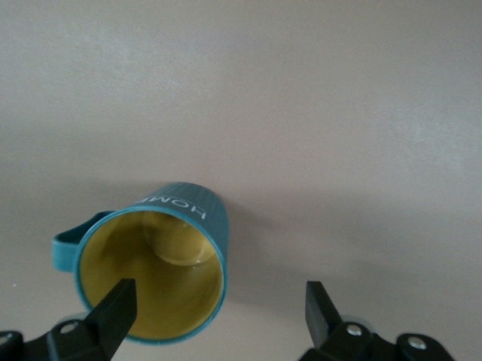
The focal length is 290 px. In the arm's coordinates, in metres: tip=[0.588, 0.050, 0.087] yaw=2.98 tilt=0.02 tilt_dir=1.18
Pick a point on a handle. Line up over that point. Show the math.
Handle: at (65, 242)
Going straight down, the gripper lands at: (223, 287)
Offset right in the picture ≈ -0.096 m
Offset up in the picture ≈ 0.022 m
Picture right, in the arm's axes = (cos(yaw), sin(yaw)) = (cos(2.98), sin(2.98)) = (-0.987, 0.161)
Picture up, in the arm's axes = (-sin(yaw), cos(yaw)) = (-0.161, -0.987)
Move = offset right × picture right + offset up × picture up = -0.096 × (-0.987, 0.161) + 0.022 × (-0.161, -0.987) = (0.091, -0.037) m
Goal = tip + move = (0.588, 0.050) + (0.091, -0.037) = (0.679, 0.013) m
Length of the move = √(0.091² + (-0.037)²) = 0.098 m
Already lined up (within 0.02 m)? 0.098 ≥ 0.02, so no
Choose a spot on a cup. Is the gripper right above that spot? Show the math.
Cup: at (164, 241)
Going straight down, the gripper lands at: (223, 287)
Offset right in the picture ≈ -0.057 m
Offset up in the picture ≈ -0.003 m
Picture right, in the arm's axes = (cos(yaw), sin(yaw)) = (cos(2.98), sin(2.98)) = (-0.987, 0.161)
Picture up, in the arm's axes = (-sin(yaw), cos(yaw)) = (-0.161, -0.987)
Move = offset right × picture right + offset up × picture up = -0.057 × (-0.987, 0.161) + (-0.003) × (-0.161, -0.987) = (0.057, -0.006) m
Goal = tip + move = (0.588, 0.050) + (0.057, -0.006) = (0.645, 0.044) m
Length of the move = √(0.057² + (-0.006)²) = 0.057 m
Lined up (within 0.02 m)? 0.057 ≥ 0.02, so no
